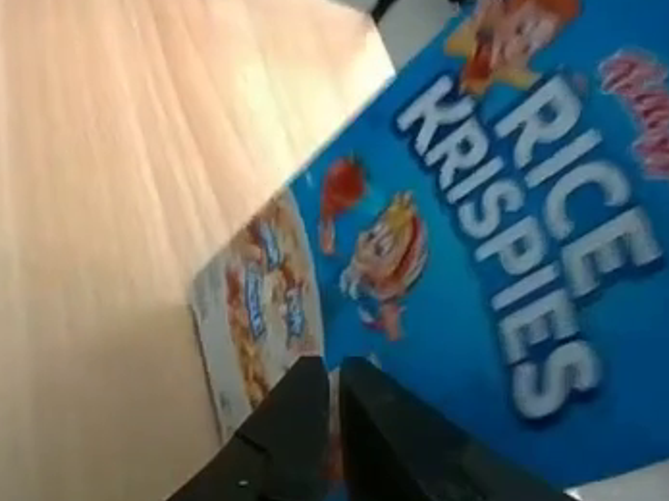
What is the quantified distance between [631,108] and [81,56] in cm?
15.7

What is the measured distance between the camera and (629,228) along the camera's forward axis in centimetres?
7.8

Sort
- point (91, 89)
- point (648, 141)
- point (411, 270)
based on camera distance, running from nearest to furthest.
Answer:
1. point (648, 141)
2. point (411, 270)
3. point (91, 89)

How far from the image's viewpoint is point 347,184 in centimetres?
11.6

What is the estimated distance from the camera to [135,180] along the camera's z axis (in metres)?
0.170

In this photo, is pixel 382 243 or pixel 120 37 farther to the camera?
pixel 120 37

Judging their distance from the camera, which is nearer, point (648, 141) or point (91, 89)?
point (648, 141)

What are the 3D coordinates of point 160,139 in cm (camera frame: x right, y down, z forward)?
(-5.2, -3.3, 18.4)

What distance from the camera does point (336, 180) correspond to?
0.120 metres

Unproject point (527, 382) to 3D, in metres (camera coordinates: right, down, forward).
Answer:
(0.026, 0.018, 0.085)

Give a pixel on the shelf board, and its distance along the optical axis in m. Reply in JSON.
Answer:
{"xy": [39, 193], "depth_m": 0.150}

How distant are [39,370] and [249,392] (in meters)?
0.045

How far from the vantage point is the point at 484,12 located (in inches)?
3.90

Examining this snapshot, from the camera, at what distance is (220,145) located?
197mm

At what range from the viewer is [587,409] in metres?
0.079

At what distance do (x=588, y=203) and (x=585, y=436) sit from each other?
0.096 ft

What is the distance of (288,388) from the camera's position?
8.9cm

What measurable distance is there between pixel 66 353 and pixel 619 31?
4.64 inches
